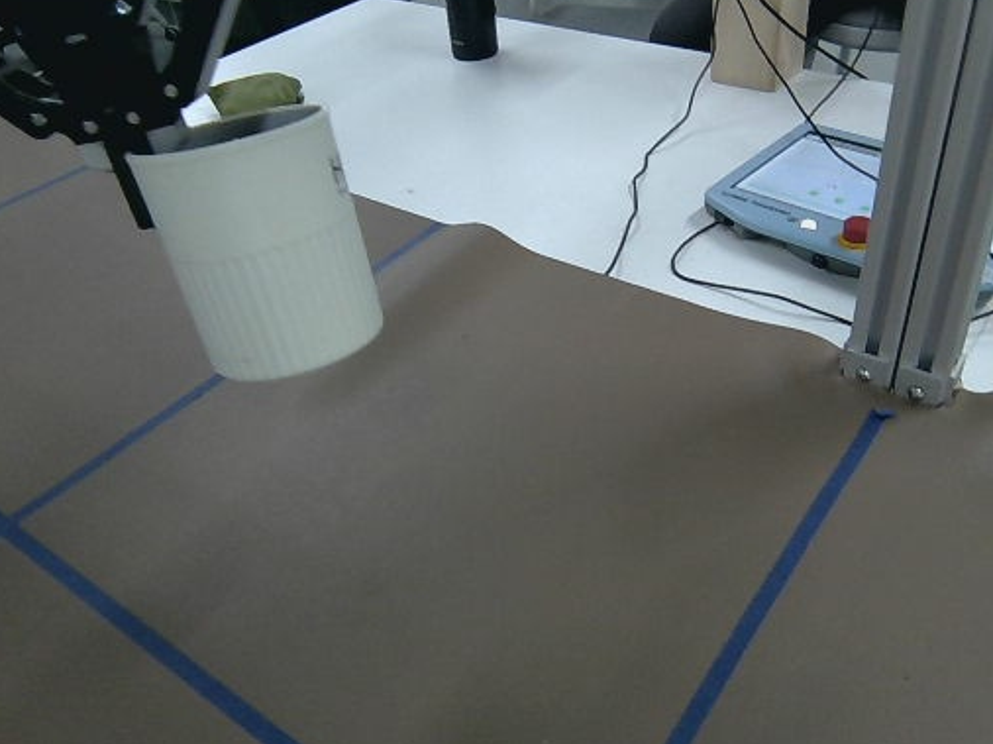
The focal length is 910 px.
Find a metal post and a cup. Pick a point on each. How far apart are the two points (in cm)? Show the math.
Metal post: at (948, 144), depth ≈ 46.5 cm
Cup: at (265, 262), depth ≈ 39.6 cm
Gap across the image ≈ 33.5 cm
Depth gap = 46.5 - 39.6 = 6.9 cm
Total distance = √(gap across the image² + depth gap²) = √(33.5² + 6.9²) = 34.2 cm
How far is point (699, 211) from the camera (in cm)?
97.2
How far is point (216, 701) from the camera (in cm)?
43.6
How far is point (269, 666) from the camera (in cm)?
45.0
